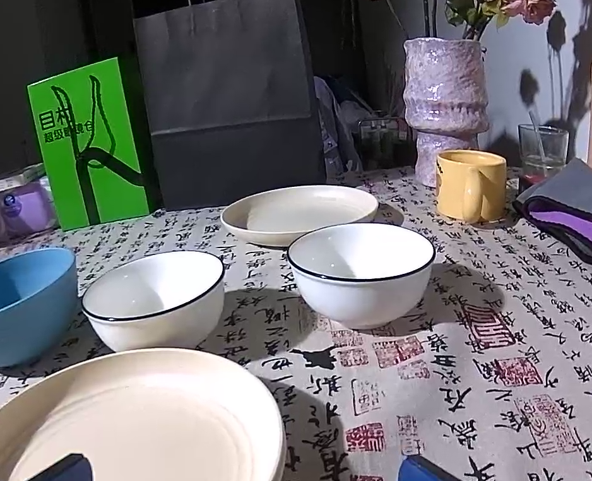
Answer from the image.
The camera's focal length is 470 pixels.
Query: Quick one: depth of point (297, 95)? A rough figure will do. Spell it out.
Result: twenty-six inches
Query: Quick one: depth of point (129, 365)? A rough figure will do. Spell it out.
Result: twelve inches
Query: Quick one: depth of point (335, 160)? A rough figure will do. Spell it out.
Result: fifty-five inches
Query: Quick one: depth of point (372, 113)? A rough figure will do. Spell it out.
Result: ninety-two inches
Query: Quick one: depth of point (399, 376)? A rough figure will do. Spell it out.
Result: twelve inches
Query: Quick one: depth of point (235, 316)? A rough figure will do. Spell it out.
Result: sixteen inches
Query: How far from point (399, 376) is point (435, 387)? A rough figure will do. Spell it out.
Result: one inch
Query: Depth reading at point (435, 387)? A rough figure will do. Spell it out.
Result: eleven inches
